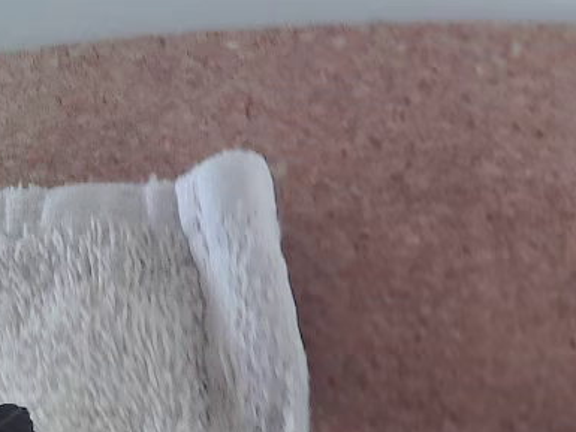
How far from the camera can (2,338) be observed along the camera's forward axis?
0.141m

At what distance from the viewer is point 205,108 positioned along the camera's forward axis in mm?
134

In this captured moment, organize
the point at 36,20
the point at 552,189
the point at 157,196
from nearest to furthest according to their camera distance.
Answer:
the point at 552,189, the point at 157,196, the point at 36,20

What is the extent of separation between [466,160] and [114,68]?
0.064m

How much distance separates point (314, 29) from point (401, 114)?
0.82 inches

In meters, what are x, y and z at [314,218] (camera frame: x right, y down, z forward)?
(0.004, 0.000, 0.125)

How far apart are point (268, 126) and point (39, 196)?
0.147ft

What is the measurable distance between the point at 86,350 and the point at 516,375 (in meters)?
0.071

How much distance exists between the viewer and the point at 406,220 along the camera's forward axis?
120 mm

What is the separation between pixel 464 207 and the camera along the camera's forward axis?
11.8 cm

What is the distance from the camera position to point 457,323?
11.6cm

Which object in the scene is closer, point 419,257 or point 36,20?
point 419,257

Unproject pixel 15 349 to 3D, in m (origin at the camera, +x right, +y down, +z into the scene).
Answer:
(-0.050, 0.023, 0.139)

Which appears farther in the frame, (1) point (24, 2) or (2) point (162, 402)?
(1) point (24, 2)

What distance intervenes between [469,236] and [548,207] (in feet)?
0.040

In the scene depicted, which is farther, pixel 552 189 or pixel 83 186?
pixel 83 186

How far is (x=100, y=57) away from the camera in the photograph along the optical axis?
0.143m

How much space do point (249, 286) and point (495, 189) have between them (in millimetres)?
39

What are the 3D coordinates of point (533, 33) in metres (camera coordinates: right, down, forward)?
(0.037, -0.028, 0.118)

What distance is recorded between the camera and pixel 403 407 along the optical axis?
0.382 feet

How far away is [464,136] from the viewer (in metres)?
0.119

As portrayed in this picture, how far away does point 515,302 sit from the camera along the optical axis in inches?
4.46

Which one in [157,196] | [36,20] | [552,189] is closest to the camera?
[552,189]
